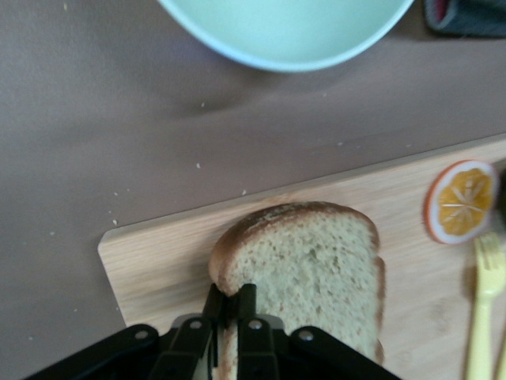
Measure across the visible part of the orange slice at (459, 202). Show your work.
Real span ≈ 5.7 cm
Edge pixels: (449, 243), (471, 160)
Span in the image = √((471 − 449)² + (243 − 160)²) = 86 px
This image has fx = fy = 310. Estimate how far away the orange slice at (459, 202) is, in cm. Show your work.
Distance from the camera = focal length × real span / span in the image = 310 × 5.7 / 86 = 20.5 cm
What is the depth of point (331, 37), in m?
0.132
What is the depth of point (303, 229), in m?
0.156
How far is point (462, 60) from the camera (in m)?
0.193
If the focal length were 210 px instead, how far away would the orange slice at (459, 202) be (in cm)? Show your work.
Distance from the camera = focal length × real span / span in the image = 210 × 5.7 / 86 = 13.9 cm
